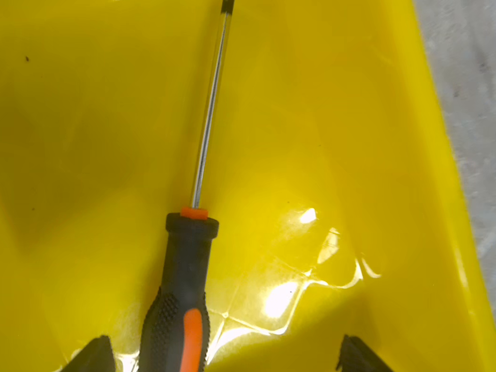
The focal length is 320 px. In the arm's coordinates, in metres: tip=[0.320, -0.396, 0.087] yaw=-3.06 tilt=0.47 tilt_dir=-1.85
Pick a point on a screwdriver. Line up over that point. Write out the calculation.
Screwdriver: at (176, 324)
Where the gripper would land: (209, 280)
Gap right in the picture ≈ -0.014 m
Gap up in the picture ≈ -0.014 m
Picture right, in the arm's axes = (cos(yaw), sin(yaw)) = (cos(-3.06), sin(-3.06)) = (-0.997, -0.082)
Picture up, in the arm's axes = (-sin(yaw), cos(yaw)) = (0.082, -0.997)
Move = gap right · picture right + gap up · picture up = -0.014 · (-0.997, -0.082) + (-0.014) · (0.082, -0.997) = (0.013, 0.015) m
Goal = tip + move = (0.320, -0.396) + (0.013, 0.015) = (0.333, -0.381) m
Distance to move = √(0.013² + 0.015²) = 0.01985 m
Lined up before the move (within 0.02 m)? 0.01985 < 0.02, so yes
